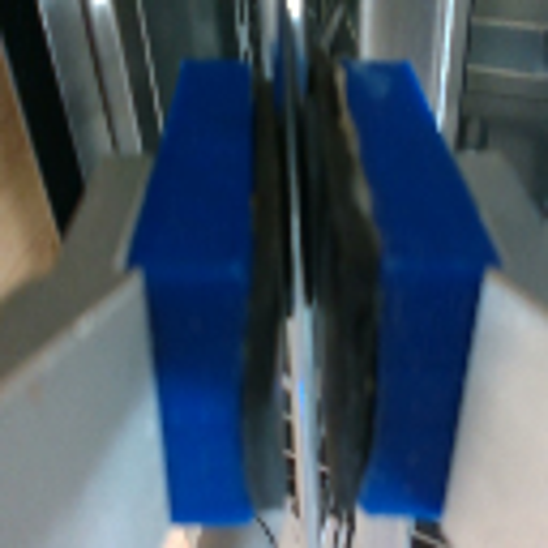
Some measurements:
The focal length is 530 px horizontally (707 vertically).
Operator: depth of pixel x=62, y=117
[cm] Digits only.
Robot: 15.5
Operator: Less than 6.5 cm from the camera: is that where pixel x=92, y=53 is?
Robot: nope
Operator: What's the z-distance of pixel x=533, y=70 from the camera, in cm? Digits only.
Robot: 32.0
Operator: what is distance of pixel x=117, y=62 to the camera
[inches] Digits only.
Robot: 6.4
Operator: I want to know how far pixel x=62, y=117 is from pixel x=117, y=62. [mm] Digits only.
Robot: 21
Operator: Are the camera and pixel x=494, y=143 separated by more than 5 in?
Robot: yep
